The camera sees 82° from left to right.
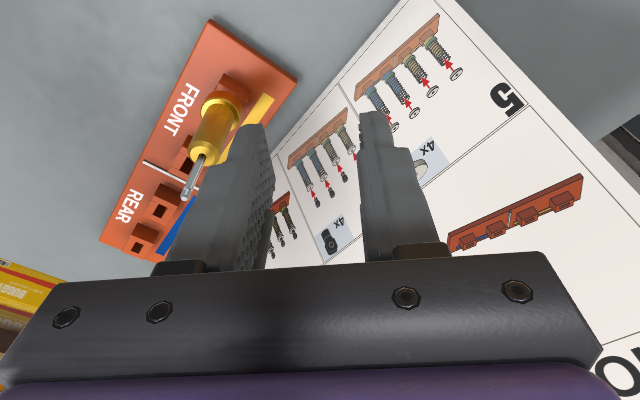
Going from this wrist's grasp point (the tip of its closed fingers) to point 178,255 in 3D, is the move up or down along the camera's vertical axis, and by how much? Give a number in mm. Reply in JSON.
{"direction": "down", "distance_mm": 35}

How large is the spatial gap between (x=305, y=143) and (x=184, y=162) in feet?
0.43

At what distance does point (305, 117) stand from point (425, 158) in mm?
140

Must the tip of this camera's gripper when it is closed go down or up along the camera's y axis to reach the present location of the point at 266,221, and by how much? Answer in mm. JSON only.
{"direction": "down", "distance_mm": 29}

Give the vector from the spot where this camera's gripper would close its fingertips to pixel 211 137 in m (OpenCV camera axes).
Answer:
(-0.079, -0.025, 0.121)

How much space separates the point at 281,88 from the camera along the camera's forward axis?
0.34m

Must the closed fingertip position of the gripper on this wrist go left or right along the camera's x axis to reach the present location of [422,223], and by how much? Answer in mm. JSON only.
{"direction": "right", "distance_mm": 27}

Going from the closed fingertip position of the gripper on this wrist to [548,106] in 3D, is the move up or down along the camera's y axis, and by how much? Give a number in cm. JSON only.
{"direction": "up", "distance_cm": 3.4}

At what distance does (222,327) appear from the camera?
6.1cm

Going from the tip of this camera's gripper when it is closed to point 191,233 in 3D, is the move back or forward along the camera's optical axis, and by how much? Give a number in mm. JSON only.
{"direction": "back", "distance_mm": 56}

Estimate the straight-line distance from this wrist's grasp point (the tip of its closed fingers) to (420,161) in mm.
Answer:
143

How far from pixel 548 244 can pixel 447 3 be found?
0.595ft

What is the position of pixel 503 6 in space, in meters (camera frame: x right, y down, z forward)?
(0.151, -0.159, 0.301)

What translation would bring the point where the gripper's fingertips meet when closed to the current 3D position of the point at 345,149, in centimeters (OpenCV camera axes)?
(2.5, -2.3, 17.2)

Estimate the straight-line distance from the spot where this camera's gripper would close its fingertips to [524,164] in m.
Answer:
0.15

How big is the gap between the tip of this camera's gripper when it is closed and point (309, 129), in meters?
0.21

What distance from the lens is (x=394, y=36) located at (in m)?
0.30

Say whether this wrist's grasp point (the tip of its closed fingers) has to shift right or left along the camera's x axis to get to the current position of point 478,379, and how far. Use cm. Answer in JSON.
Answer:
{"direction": "right", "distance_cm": 2.3}

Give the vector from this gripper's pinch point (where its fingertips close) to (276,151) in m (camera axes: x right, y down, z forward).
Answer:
(-0.044, -0.030, 0.238)

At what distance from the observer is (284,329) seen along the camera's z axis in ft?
0.19
